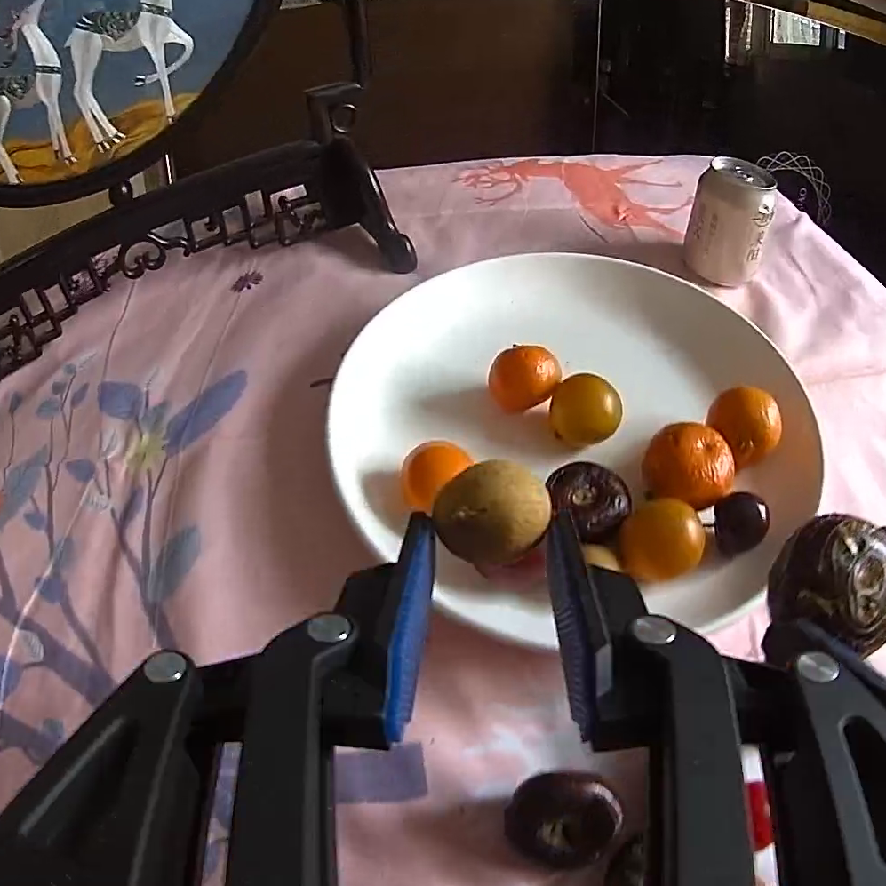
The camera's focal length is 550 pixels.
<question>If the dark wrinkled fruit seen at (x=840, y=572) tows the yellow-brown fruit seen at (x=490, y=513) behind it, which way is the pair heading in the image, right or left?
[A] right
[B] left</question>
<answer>A</answer>
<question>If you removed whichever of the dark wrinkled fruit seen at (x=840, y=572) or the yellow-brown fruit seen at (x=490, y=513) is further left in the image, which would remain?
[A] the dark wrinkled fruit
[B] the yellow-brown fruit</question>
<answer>A</answer>
